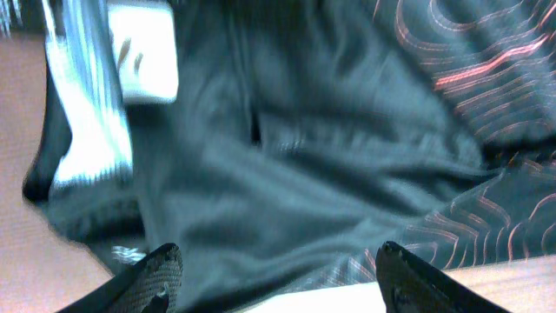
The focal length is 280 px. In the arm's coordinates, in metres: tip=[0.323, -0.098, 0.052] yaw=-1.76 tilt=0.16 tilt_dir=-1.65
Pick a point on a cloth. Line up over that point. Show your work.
Cloth: at (352, 135)
Spot straight below the gripper: (260, 170)
Offset right in the picture ~ 0.050 m
Offset up in the picture ~ 0.018 m
Picture right, in the arm's axes = (cos(yaw), sin(yaw)) = (cos(-1.76), sin(-1.76)) = (-0.188, -0.982)
Picture up, in the arm's axes = (-sin(yaw), cos(yaw)) = (0.982, -0.188)
Move = offset right * picture right + offset up * picture up = 0.050 * (-0.188, -0.982) + 0.018 * (0.982, -0.188) = (0.008, -0.052) m
Target = tip + move = (0.323, -0.098) + (0.008, -0.052) = (0.331, -0.150) m
Distance to move = sqrt(0.008**2 + (-0.052)**2) = 0.053 m
Already lined up (within 0.02 m)? 0.053 >= 0.02, so no
